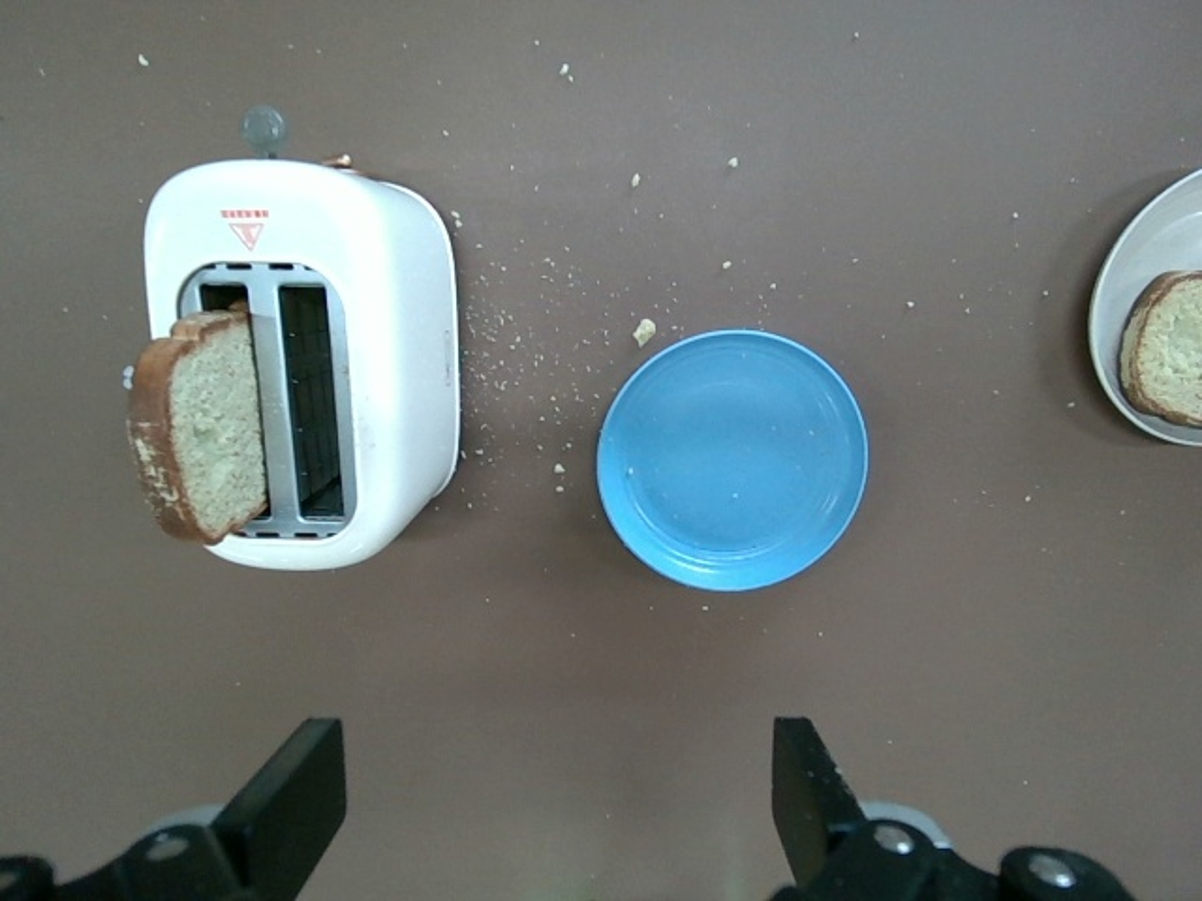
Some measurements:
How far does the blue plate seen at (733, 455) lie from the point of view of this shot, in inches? 21.5
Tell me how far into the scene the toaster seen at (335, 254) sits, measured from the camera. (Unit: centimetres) 36.7
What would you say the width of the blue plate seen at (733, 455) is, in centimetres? 19.7
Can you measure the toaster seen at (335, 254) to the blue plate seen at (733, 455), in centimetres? 31.1
